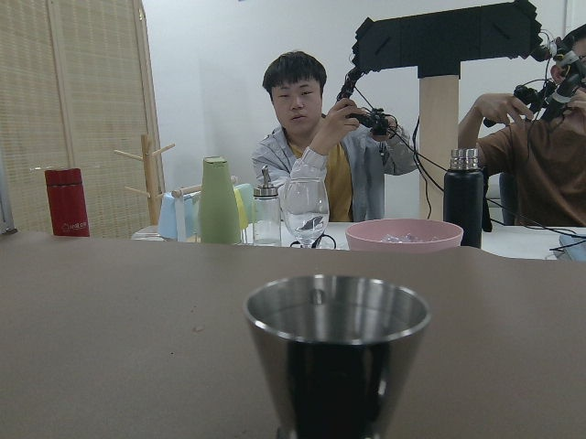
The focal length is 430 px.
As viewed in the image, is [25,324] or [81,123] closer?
[25,324]

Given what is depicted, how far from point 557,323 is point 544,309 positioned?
30mm

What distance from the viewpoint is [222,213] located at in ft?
2.38

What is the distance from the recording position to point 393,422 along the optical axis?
0.779ft

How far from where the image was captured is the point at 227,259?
1.918 ft

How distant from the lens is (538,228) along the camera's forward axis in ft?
3.61

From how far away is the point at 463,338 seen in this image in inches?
12.96

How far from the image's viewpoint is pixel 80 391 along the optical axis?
283 millimetres

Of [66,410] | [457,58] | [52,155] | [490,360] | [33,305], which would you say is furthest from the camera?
[52,155]

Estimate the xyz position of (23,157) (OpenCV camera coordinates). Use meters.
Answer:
(-0.906, -0.215, 1.423)

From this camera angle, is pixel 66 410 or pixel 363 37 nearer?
pixel 66 410

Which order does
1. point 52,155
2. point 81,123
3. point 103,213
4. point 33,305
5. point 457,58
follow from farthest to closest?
point 103,213
point 81,123
point 52,155
point 457,58
point 33,305

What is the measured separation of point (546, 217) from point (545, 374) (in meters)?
1.32

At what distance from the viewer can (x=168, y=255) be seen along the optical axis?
0.62 m

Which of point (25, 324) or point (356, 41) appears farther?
point (356, 41)

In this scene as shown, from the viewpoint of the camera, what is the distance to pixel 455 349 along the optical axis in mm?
313

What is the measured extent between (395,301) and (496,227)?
1023 millimetres

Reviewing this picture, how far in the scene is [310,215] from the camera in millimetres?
693

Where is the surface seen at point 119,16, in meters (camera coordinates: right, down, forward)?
(-0.726, -0.860, 1.771)

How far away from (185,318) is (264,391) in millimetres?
146

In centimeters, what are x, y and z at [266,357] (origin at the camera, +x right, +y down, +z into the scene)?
(-1.2, 6.0, 18.7)

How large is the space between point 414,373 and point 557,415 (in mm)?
83

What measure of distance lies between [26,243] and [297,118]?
2.843ft
